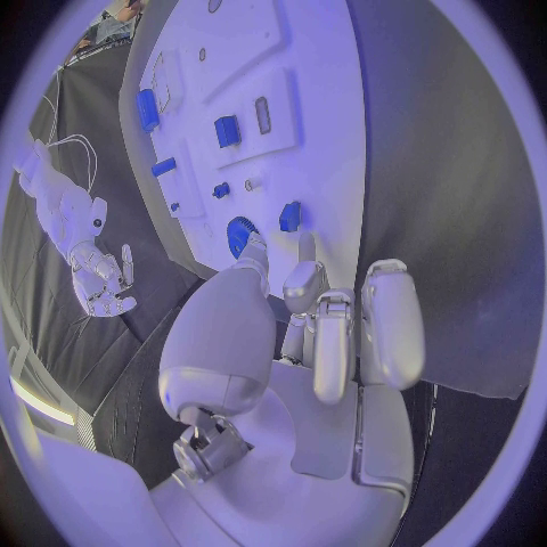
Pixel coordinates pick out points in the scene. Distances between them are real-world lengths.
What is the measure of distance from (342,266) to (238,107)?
15.4 cm

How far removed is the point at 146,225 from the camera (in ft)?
2.71

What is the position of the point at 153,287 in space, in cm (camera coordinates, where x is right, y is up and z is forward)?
(-101.4, -8.1, 103.6)

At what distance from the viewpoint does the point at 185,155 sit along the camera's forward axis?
18.1cm

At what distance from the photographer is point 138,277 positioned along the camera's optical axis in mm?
905

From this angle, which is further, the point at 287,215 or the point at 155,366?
the point at 155,366

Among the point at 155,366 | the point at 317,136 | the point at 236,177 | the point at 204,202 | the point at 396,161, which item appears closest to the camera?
the point at 396,161

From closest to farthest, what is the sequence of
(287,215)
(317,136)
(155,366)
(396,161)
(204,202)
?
(396,161), (317,136), (287,215), (204,202), (155,366)

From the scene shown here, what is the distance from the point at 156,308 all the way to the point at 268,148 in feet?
4.58

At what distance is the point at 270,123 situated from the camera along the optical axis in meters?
0.10

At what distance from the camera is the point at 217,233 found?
25.2 centimetres

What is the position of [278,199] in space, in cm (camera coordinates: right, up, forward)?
(0.3, 6.1, 14.8)

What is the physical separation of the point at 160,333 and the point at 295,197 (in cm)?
125.7

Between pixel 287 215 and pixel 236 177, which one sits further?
pixel 236 177

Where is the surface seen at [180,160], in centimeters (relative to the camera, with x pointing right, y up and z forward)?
(-14.6, 14.2, 18.5)

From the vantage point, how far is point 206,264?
363 millimetres

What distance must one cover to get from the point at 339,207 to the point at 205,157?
175 millimetres

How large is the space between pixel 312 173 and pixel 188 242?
0.36 m

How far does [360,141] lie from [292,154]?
5.6 cm

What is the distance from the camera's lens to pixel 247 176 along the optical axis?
0.501ft

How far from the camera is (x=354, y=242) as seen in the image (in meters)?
0.12

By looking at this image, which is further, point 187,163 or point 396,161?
point 187,163

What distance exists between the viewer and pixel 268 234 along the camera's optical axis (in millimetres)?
181
